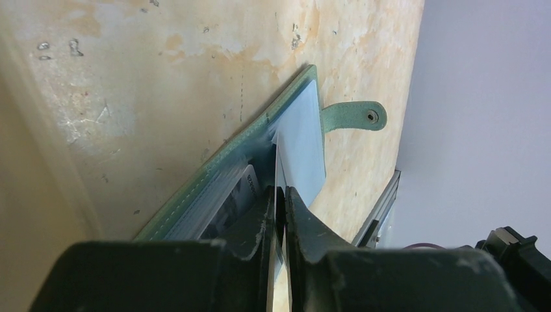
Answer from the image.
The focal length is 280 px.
depth to the sage-green card holder at pixel (x=195, y=188):
114 millimeters
the point at (x=138, y=206) z distance from camera:
98 millimeters
depth of the point at (x=519, y=106):
517 millimeters
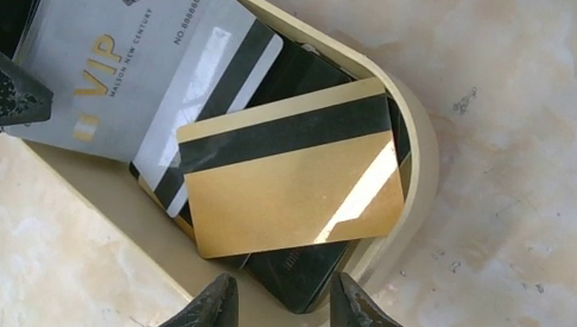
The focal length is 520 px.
depth to the silver VIP card at pixel (x=114, y=55):
208 millimeters
the black card at pixel (x=304, y=272) z distance from camera:
193 millimeters
depth of the tray at pixel (x=417, y=150):
148 millimeters
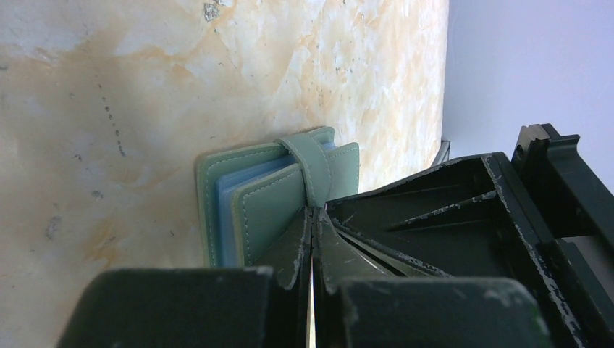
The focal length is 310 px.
depth to the card holder at pixel (x=264, y=206):
126 millimeters
the worktop at pixel (x=109, y=109) z distance from camera:
90 millimeters
depth of the point at (x=269, y=153):
143 millimeters
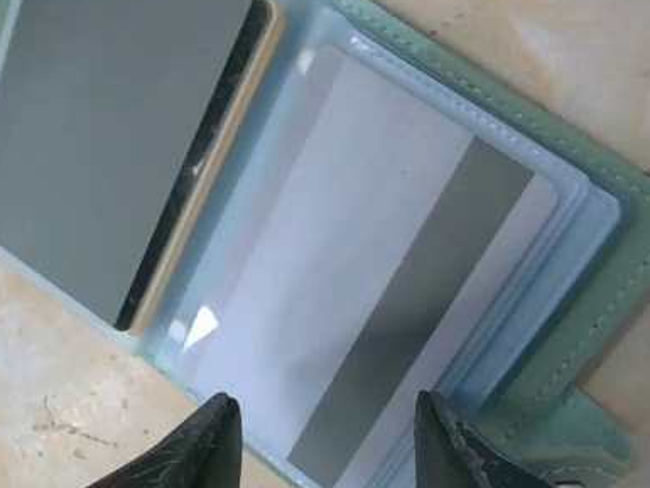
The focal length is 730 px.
depth to the card holder at pixel (x=306, y=218):
152 millimeters
the point at (x=633, y=233) z distance from camera:
132 millimeters
depth of the point at (x=81, y=198):
173 millimeters
